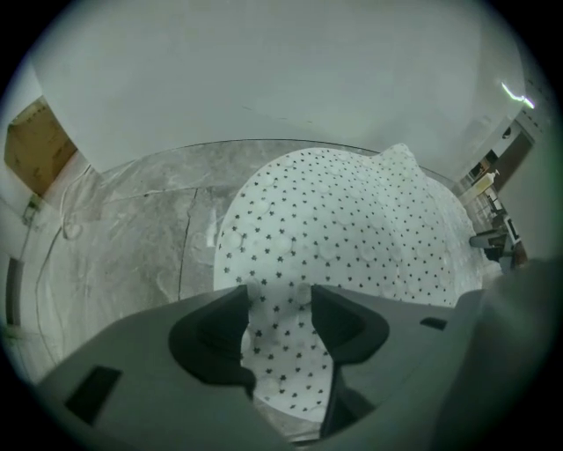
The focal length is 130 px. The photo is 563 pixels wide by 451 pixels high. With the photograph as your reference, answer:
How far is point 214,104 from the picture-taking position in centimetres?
25.1
